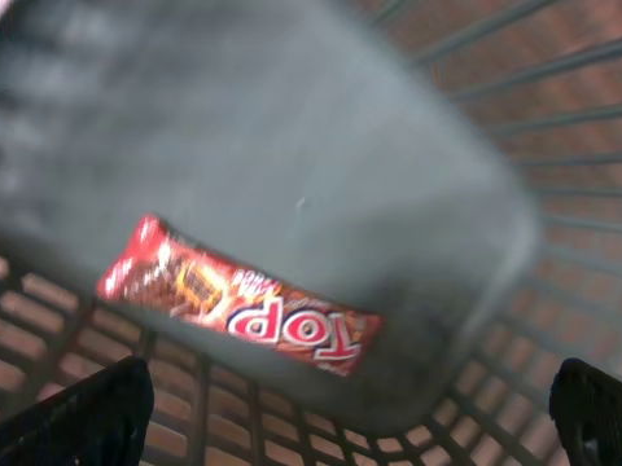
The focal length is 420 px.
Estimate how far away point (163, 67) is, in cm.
23.6
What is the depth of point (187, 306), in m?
0.256
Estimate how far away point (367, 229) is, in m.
0.293
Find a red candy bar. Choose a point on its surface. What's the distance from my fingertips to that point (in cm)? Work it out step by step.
Where the fingertips would meet: pixel (344, 382), depth ≈ 9.5 cm
Red candy bar: pixel (236, 300), depth ≈ 26.5 cm
Ahead = object depth − fingertip depth = 26.5 − 9.5 = 17.0 cm
Right of the fingertips ≈ -7.0 cm
Down from the fingertips ≈ 0.9 cm
Straight-line distance = √(ahead² + right² + down²) = √(17.0² + (-7.0)² + 0.9²) = 18.4 cm
